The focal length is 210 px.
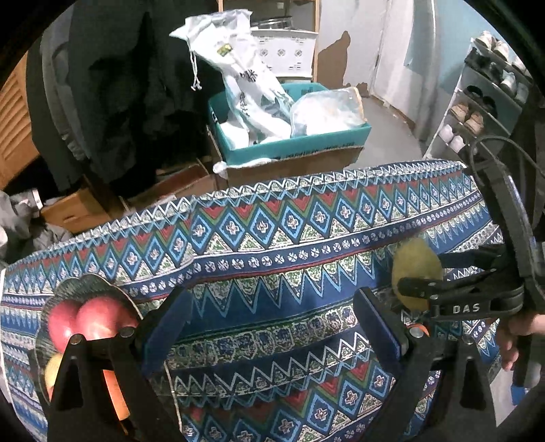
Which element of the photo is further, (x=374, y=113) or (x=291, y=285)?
(x=374, y=113)

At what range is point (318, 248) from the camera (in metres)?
0.23

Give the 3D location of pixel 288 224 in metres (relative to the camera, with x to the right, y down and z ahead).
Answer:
(0.020, -0.006, 0.239)

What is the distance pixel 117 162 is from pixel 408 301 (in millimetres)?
545

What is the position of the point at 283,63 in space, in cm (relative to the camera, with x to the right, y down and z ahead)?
(3.8, -49.6, 47.8)

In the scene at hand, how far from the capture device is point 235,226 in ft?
0.74

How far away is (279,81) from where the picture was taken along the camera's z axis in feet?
1.73

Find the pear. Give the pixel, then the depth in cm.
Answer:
(415, 272), 16.9 cm

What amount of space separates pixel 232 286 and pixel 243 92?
37.4 cm

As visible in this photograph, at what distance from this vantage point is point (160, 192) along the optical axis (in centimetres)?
58.2

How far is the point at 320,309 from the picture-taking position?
195mm

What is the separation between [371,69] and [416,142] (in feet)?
2.47

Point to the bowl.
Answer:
[81,282]

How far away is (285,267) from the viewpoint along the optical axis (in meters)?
0.21

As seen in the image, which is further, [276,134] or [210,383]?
[276,134]

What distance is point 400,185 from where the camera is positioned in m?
0.28

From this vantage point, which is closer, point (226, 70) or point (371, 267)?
point (371, 267)

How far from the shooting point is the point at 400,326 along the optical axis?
7.0cm

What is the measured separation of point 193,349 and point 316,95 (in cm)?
49.3
